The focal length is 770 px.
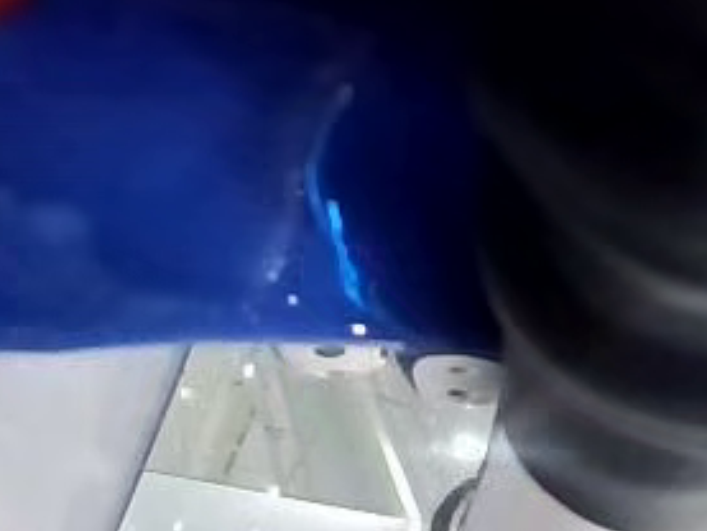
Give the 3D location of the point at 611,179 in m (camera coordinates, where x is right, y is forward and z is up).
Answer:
(0.024, 0.072, 0.008)

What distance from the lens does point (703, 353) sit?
0.08 metres

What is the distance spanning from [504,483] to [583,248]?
0.05 metres

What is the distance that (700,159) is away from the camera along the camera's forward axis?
0.08 m

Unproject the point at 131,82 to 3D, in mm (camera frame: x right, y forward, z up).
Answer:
(-26, 102, 21)

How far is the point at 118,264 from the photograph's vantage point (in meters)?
0.11

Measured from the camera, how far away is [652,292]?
7.4cm

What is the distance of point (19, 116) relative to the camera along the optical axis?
0.10m

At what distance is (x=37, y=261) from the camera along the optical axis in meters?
0.11

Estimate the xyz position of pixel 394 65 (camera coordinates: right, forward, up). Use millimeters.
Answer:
(6, 103, 25)

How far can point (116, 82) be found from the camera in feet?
0.34

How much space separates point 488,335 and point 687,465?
0.095 feet

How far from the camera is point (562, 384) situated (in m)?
0.09

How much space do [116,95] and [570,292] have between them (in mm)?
60

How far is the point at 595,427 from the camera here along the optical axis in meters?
0.09
